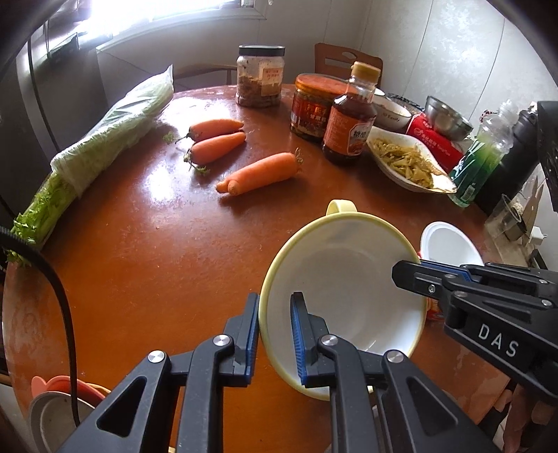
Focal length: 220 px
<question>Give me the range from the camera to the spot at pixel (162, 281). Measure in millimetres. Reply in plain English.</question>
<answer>About 173 millimeters from the camera.</answer>
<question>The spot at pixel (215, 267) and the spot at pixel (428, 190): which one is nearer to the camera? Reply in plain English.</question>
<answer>The spot at pixel (215, 267) is nearer the lens.</answer>
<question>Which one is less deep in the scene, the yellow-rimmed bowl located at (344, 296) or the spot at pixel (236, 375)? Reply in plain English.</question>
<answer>The spot at pixel (236, 375).</answer>
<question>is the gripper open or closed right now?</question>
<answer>it looks at least partly open, with a gap between its black fingers.</answer>
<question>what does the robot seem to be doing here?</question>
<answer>it seems to be handling the white container with the yellow rim, maybe picking it up or moving it.</answer>
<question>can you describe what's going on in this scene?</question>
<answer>a black robot gripper is at a shiny reddish-brown table in what looks like a kitchen, with a white, yellow-rimmed container right by its fingers. three carrots and a bagged leafy green vegetable lie on the table. jars, a sauce bottle, bowls and a dish of food are grouped toward the back and right.</answer>
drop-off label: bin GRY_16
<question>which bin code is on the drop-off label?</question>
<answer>the drop-off label says bin GRY_16.</answer>
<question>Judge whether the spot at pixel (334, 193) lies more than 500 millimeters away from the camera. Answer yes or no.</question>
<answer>no</answer>
